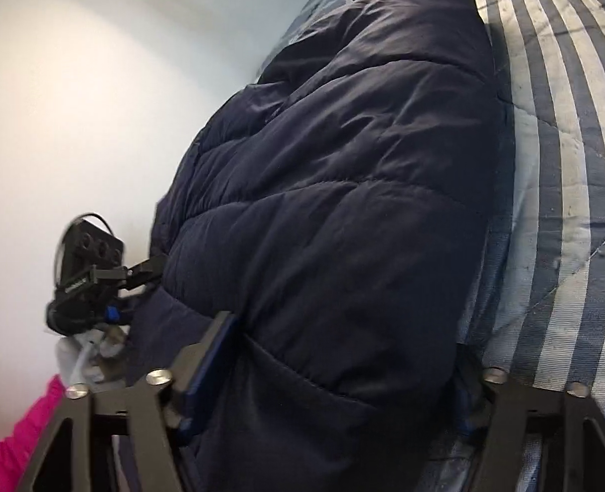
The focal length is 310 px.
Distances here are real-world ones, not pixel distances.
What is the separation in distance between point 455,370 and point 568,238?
64 millimetres

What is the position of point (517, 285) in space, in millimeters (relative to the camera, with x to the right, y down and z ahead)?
(78, 15, 92)

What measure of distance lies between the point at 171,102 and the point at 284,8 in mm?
434

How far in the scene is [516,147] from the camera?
0.109 meters

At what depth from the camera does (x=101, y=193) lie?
1.504 ft

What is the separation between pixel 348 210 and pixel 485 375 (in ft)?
0.212

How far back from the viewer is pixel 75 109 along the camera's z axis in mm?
406

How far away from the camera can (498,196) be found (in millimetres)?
111

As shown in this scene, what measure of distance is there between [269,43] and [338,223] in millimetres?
741

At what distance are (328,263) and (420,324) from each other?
0.107 feet

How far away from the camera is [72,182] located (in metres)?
0.422

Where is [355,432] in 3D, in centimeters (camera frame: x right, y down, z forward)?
(1.4, 5.4, 7.7)

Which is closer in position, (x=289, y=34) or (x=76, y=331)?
(x=76, y=331)

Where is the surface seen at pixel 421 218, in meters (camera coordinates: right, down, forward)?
(0.034, -0.008, 0.083)

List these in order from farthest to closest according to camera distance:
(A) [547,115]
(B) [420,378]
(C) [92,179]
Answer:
(C) [92,179], (A) [547,115], (B) [420,378]

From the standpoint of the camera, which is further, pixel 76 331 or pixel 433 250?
pixel 76 331

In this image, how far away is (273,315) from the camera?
0.341 feet

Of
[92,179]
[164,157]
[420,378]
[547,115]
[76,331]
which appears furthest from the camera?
[164,157]

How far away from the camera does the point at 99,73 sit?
0.422 m

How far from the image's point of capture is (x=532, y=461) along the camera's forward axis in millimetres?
57

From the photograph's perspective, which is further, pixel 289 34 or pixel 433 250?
pixel 289 34

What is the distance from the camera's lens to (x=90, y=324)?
240 mm
